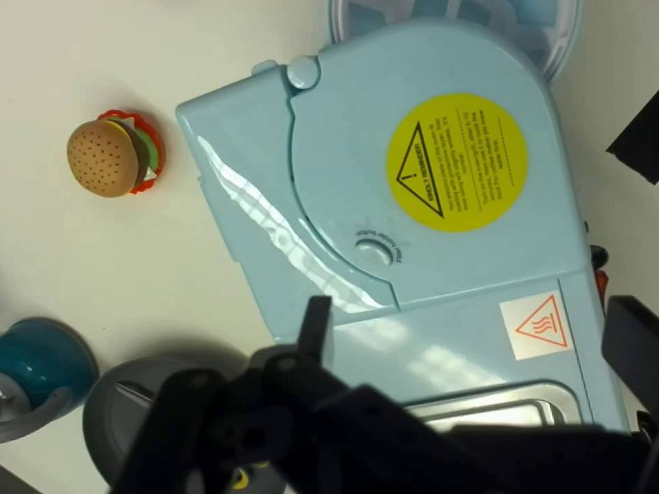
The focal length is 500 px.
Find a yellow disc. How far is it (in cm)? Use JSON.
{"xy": [456, 149], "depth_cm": 23.6}
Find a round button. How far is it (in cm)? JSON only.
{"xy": [374, 252], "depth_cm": 25.8}
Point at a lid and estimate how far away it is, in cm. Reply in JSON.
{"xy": [535, 22], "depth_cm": 23.6}
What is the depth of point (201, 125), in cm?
25.2
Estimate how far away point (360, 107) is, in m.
0.24
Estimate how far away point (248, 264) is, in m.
0.28
